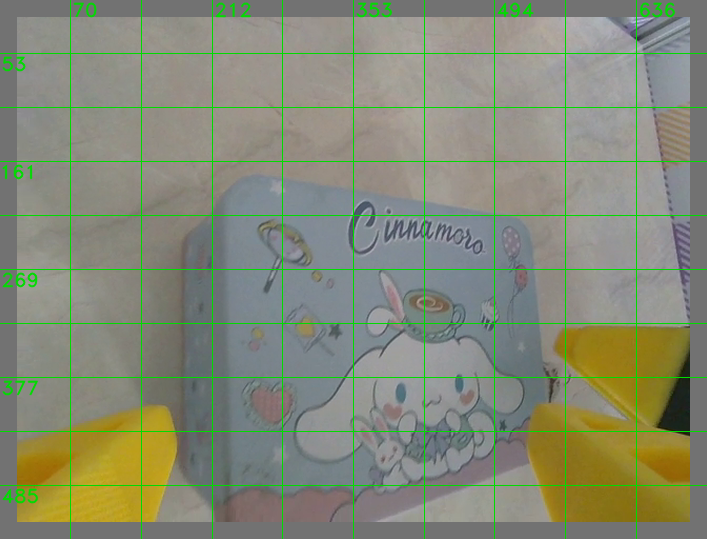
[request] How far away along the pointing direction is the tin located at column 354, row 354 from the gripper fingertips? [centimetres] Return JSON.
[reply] {"value_cm": 6}
